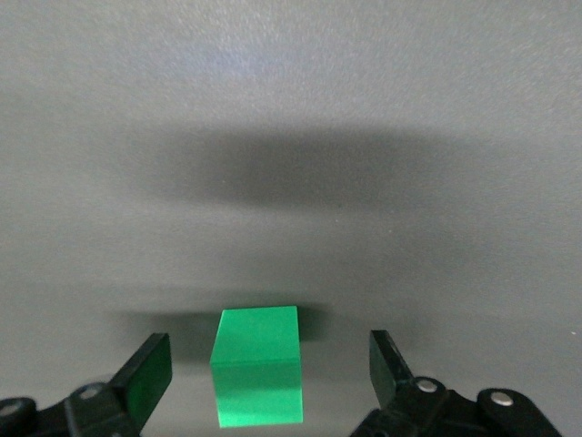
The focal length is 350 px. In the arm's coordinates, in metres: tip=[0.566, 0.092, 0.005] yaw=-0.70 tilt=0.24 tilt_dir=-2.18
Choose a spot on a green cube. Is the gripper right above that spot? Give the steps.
Green cube: at (257, 377)
Where the gripper would land: (271, 355)
Gap right in the picture ≈ -0.004 m
Gap up in the picture ≈ 0.010 m (measured in the arm's xy plane; from this camera angle, the point appears below the landing spot)
Picture right, in the arm's axes = (cos(yaw), sin(yaw)) = (cos(-0.70), sin(-0.70)) = (0.765, -0.644)
Picture up, in the arm's axes = (-sin(yaw), cos(yaw)) = (0.644, 0.765)
Move = gap right × picture right + gap up × picture up = -0.004 × (0.765, -0.644) + 0.010 × (0.644, 0.765) = (0.003, 0.010) m
New position = tip + move = (0.566, 0.092) + (0.003, 0.010) = (0.569, 0.102) m
Distance to move = √(0.003² + 0.010²) = 0.010 m
Lined up (within 0.02 m)? 0.010 < 0.02, so yes
